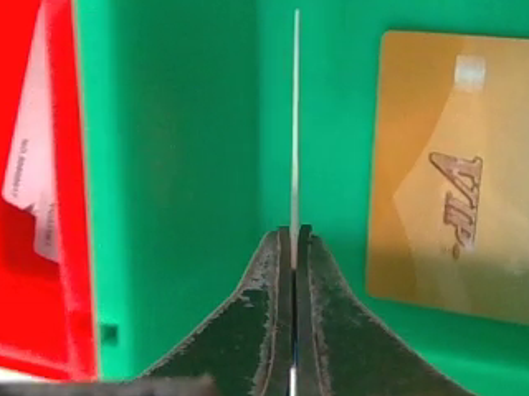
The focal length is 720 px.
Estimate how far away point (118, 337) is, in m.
0.184
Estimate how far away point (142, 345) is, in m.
0.184
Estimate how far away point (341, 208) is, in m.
0.230
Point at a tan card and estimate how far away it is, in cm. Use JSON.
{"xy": [473, 89], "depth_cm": 20.6}
